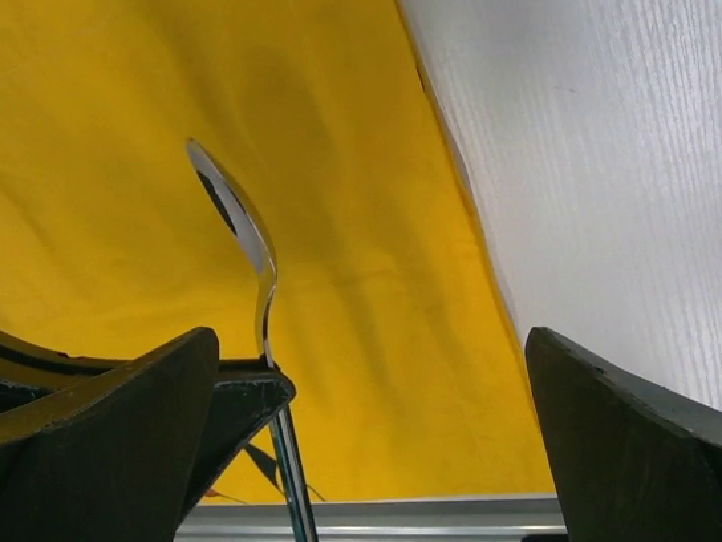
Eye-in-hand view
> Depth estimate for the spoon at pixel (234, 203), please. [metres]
Looks like 0.190 metres.
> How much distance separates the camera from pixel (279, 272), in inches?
Pixel (279, 272) sits about 11.2 inches away.
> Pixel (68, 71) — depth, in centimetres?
About 24.9 centimetres.
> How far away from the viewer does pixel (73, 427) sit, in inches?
3.2 inches or so.
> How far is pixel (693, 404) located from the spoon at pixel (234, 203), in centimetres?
Straight line: 15.3 centimetres.
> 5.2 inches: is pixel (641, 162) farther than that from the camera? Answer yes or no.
yes
